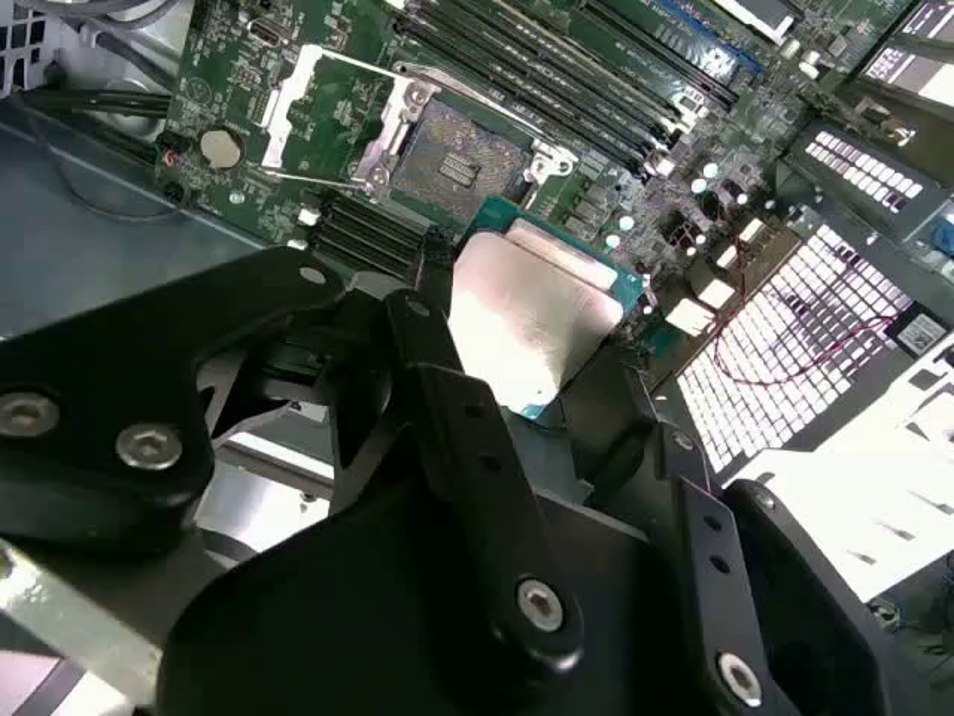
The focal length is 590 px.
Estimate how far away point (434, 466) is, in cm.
7.7
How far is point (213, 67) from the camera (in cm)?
28.6
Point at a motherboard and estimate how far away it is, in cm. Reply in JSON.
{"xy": [336, 123], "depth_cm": 30.0}
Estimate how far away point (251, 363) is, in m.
0.098
